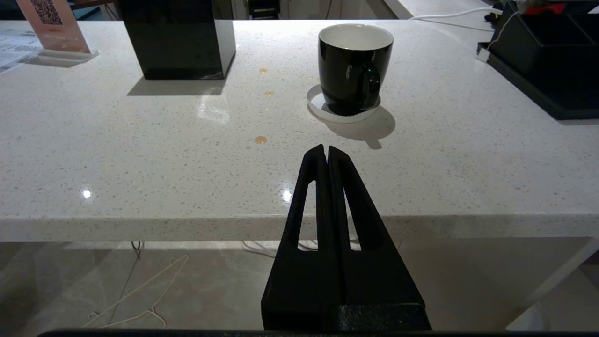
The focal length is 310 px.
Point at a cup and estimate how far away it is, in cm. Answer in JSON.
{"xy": [355, 66], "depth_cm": 34.6}
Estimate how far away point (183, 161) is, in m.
0.348
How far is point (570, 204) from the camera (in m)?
0.298
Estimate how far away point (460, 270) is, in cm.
57.7
